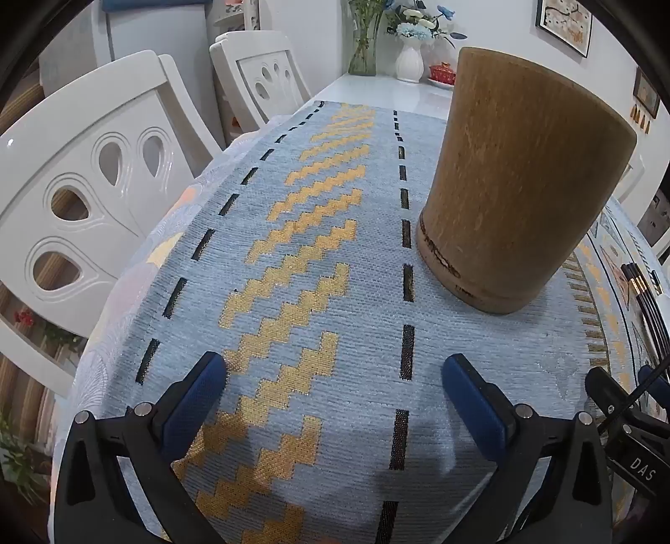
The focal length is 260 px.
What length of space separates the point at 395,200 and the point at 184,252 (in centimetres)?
16.8

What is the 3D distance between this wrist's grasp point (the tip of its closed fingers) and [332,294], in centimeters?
2.9

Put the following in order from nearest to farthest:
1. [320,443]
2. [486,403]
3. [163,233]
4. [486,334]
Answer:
[486,403] → [320,443] → [486,334] → [163,233]

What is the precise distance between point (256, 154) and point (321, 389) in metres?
0.23

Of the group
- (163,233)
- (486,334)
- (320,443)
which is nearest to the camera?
(320,443)

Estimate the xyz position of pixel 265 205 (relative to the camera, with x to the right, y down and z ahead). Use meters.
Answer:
(-0.052, -0.058, 0.191)

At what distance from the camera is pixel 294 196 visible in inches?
7.74

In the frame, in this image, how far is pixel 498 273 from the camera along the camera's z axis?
0.370 ft

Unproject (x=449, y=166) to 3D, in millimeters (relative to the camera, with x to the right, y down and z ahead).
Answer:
(60, -58, 111)

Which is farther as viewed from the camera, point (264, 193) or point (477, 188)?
point (264, 193)

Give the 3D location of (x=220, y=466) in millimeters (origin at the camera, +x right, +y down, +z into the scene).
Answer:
(-51, 87, 86)

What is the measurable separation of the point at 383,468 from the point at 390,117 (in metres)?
0.45

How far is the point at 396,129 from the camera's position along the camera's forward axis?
32.0 centimetres

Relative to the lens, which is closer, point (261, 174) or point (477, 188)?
point (477, 188)

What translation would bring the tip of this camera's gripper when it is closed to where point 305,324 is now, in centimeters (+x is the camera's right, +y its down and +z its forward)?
(-1.3, -1.1, 0.2)

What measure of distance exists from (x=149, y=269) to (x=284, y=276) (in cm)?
10.5

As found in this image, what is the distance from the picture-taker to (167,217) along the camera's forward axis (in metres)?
0.20

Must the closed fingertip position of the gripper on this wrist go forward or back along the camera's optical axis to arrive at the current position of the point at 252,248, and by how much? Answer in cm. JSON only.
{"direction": "forward", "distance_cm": 3.3}

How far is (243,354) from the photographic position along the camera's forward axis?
0.12 metres

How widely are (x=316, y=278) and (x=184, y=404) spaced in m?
0.10

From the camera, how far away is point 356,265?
0.16 metres

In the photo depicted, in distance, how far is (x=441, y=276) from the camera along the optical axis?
5.71 inches

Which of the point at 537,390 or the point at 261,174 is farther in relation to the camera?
the point at 261,174

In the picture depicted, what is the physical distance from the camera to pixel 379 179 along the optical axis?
21.6 cm

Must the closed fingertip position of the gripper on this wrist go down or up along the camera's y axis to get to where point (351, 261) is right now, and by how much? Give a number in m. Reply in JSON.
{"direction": "up", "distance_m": 0.046}

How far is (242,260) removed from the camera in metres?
0.16

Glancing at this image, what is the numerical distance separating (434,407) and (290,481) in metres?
0.08
